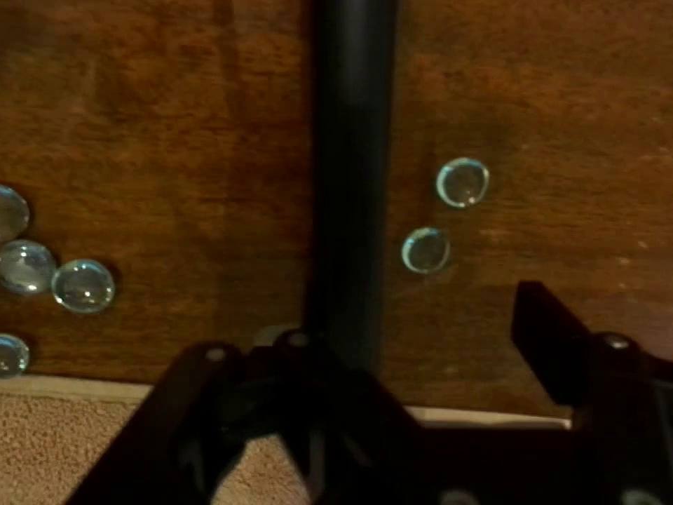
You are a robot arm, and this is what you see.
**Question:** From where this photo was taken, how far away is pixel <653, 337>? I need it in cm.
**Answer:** Roughly 25.2cm from the viewpoint.

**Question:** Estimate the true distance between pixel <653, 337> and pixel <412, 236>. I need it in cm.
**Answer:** It comes to 14.1cm.

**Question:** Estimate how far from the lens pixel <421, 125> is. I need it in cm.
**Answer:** Maybe 18.4cm.

